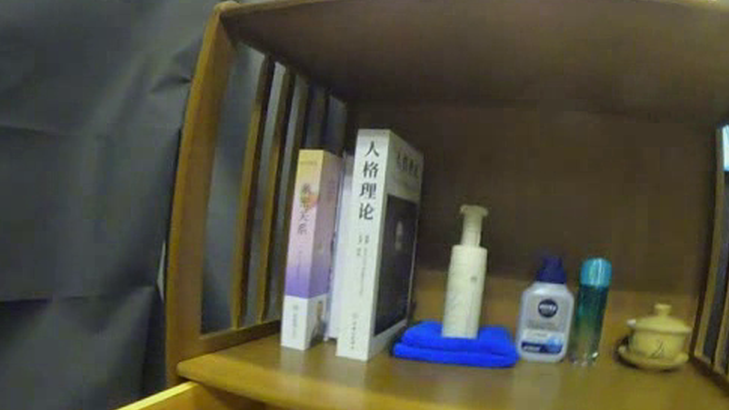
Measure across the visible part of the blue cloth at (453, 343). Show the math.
Physical size ~ 13.3 cm
Edges: (398, 338), (516, 349)
Size in pixels = sqrt((516 - 398)**2 + (349 - 338)**2) = 119 px
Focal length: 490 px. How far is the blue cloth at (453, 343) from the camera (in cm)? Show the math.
Distance from the camera = focal length * physical size / size in pixels = 490 * 13.3 / 119 = 54.8 cm
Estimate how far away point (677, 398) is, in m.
0.424
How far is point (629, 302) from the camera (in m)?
0.634
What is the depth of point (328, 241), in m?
0.550
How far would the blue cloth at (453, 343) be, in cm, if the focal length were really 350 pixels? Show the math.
Distance from the camera = focal length * physical size / size in pixels = 350 * 13.3 / 119 = 39.1 cm
